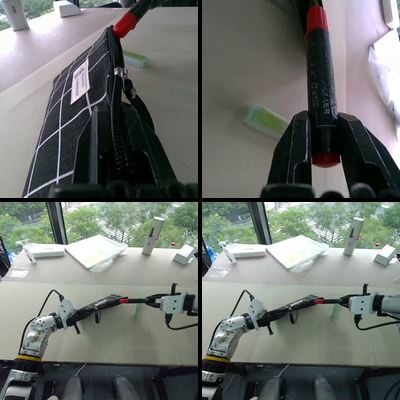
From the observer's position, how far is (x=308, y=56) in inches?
4.37

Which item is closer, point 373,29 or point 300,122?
point 300,122

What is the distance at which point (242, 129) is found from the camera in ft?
0.509

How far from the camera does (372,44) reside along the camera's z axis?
0.396 metres

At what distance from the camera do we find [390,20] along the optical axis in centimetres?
48.2

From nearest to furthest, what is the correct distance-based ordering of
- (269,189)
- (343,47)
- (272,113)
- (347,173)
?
1. (269,189)
2. (347,173)
3. (272,113)
4. (343,47)

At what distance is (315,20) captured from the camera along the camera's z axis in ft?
0.399

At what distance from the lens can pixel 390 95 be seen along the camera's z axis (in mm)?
384

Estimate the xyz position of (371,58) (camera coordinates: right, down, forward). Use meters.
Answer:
(0.162, -0.092, 0.363)

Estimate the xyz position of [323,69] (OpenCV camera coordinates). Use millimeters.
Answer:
(14, -19, 101)

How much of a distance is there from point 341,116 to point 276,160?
1.63 inches

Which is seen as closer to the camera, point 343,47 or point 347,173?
point 347,173

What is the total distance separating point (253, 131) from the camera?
162 mm

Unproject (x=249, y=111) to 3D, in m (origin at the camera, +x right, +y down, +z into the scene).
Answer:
(-0.050, 0.012, 0.162)

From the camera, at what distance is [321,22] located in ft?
0.395

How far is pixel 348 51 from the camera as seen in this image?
1.078 ft

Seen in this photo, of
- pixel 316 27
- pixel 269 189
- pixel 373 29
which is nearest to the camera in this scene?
pixel 269 189

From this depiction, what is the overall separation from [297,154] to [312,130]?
2.7 cm

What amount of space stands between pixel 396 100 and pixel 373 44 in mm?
155

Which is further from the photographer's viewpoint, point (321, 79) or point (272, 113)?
point (272, 113)

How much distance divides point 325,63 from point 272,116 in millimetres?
92

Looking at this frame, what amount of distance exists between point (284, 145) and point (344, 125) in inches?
1.26

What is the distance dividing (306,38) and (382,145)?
90 millimetres
